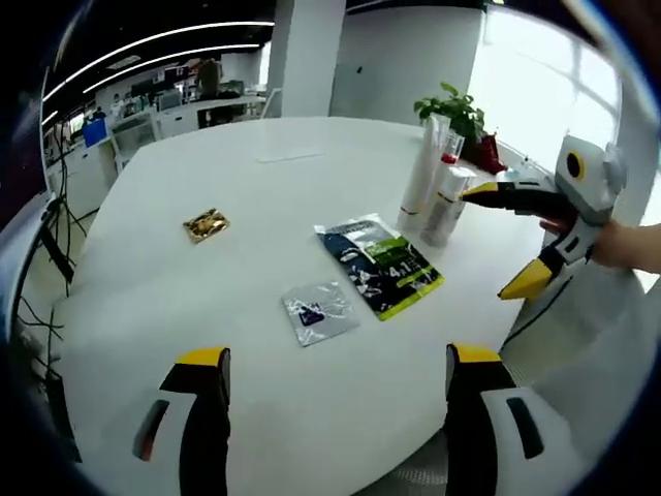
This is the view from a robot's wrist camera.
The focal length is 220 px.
(1) Point <490, 102>: how much farther than point <294, 402>?
Solution: The difference in camera distance, point <490, 102> minus point <294, 402>, is 1351 mm.
(2) Point <171, 193>: how much farther than point <171, 375>?
Solution: The difference in camera distance, point <171, 193> minus point <171, 375>, is 285 mm.
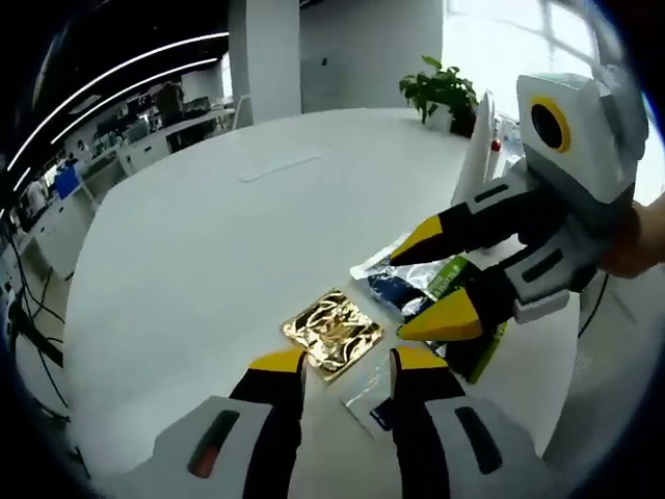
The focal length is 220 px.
(3) Point <391, 102>: how much farther than point <195, 151>?
Solution: The difference in camera distance, point <391, 102> minus point <195, 151>, is 1631 mm.
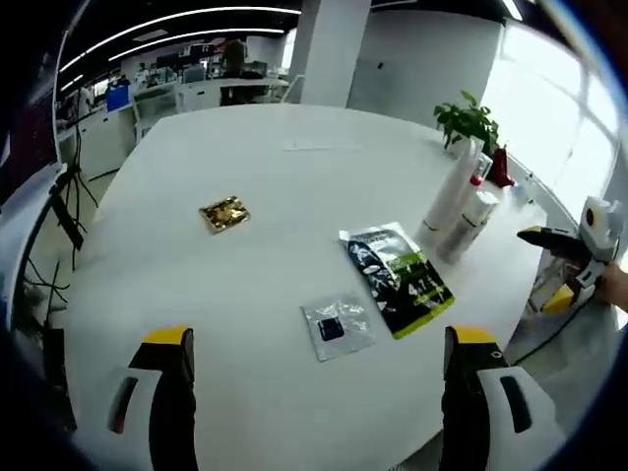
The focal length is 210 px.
(4) Point <261, 121>: how much farther than point <384, 383>?
Solution: The difference in camera distance, point <261, 121> minus point <384, 383>, is 461 mm.
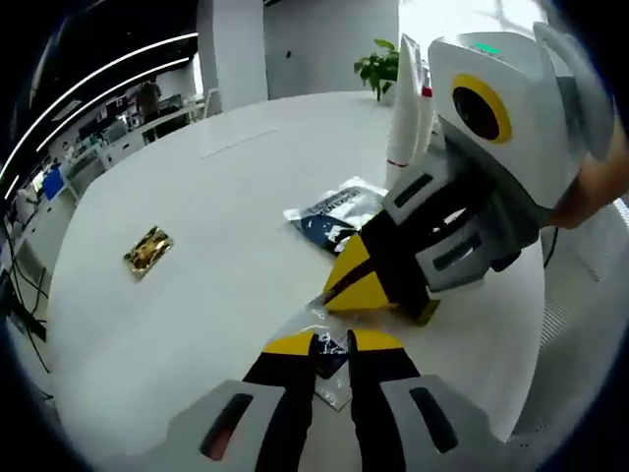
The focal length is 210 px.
(5) Point <378, 128>: how much farther than point <266, 310>?
Solution: The difference in camera distance, point <378, 128> minus point <266, 310>, is 316 mm.
